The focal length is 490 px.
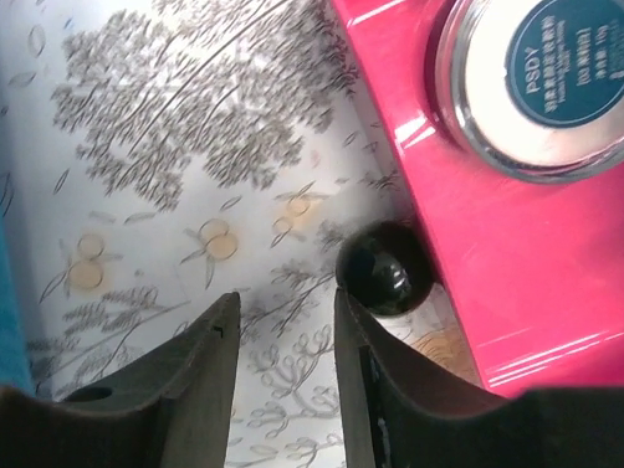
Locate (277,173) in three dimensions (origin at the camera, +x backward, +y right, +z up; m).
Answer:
(-0.164, -0.012, 0.020)

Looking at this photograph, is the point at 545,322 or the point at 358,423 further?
the point at 545,322

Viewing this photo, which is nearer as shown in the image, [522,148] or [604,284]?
[522,148]

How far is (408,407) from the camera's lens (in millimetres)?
65

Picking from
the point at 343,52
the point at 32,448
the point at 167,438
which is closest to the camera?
the point at 32,448

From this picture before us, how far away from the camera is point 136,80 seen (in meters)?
0.148

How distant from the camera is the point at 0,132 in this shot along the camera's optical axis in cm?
14.6

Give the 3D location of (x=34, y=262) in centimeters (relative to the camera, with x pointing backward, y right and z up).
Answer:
(-16.1, -9.4, -1.0)

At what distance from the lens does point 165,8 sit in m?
0.143

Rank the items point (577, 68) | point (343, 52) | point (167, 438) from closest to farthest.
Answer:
point (167, 438), point (577, 68), point (343, 52)

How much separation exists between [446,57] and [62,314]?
0.493 ft

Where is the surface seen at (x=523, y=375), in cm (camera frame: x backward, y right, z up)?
(-19.3, 8.3, -5.6)

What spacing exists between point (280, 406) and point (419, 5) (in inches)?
5.99

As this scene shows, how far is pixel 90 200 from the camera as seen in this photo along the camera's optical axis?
0.515ft

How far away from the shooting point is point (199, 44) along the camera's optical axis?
14.7cm

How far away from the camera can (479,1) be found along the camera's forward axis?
0.413 ft

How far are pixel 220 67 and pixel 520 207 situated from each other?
10.9 cm

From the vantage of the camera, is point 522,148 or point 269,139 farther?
point 269,139

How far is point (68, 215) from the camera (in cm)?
15.7

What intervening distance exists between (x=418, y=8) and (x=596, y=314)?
0.129 meters

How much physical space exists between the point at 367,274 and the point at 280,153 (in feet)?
0.160

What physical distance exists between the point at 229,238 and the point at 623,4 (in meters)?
0.129

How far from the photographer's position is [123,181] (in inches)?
6.17
